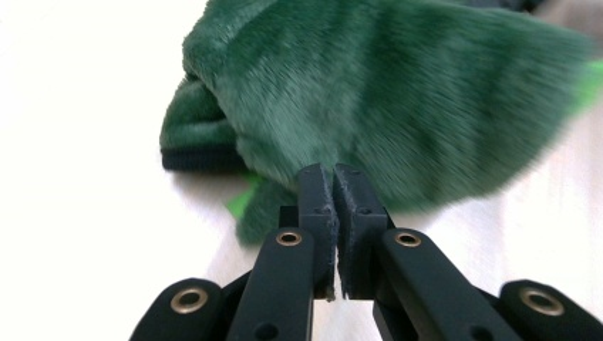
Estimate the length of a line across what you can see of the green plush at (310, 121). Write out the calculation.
Actual size ≈ 14.3 cm
Edge pixels: (165, 121), (563, 121)
Size in pixels = 563 - 165 = 398 px
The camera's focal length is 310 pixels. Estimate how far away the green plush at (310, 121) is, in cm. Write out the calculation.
Depth = focal length · actual size / size in pixels = 310 · 14.3 / 398 = 11.1 cm
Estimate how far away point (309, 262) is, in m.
0.063
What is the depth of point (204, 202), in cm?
14.1
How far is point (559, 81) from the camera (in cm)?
9.5
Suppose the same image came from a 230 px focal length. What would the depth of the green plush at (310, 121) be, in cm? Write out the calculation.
Depth = focal length · actual size / size in pixels = 230 · 14.3 / 398 = 8.3 cm
